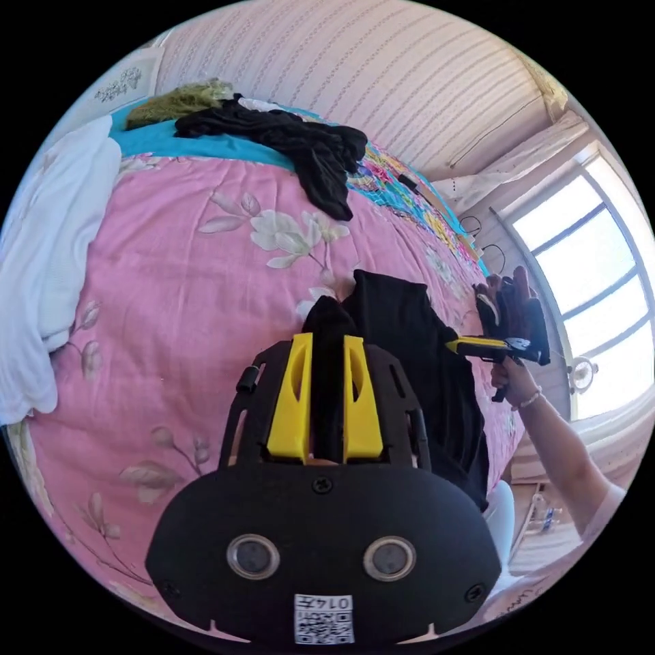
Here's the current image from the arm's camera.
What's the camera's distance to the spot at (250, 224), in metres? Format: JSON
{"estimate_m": 0.218}
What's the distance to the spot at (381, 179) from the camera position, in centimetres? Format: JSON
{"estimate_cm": 59.4}
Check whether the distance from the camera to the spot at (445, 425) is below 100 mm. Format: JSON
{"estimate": false}
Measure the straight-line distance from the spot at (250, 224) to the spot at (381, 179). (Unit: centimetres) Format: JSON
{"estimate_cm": 67.3}
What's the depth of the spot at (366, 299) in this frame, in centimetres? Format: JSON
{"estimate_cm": 27.4}
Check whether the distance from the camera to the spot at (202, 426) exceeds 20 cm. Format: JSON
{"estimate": false}
